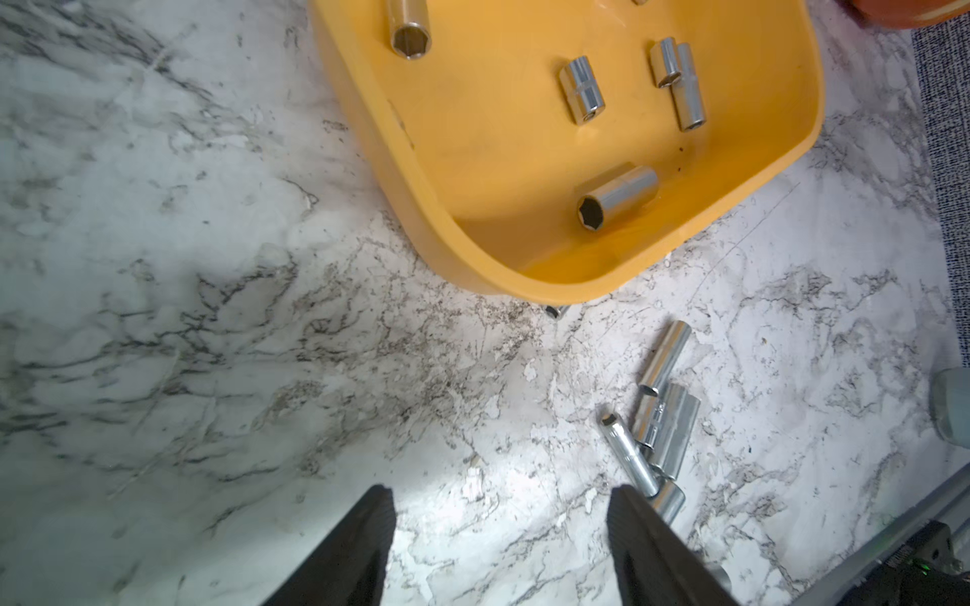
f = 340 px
sideways and up-down TCP shift to the slim socket @ (685, 89) - Right: 119 millimeters, up: 107 millimeters.
the thin socket @ (631, 190) in-plane fingertip correction - Right: 71 millimeters, up: 60 millimeters.
the thin socket @ (631, 190) depth along approach from the fingertips - 118 millimeters.
fingertips to the slim socket @ (685, 89) along approach axis - 182 millimeters.
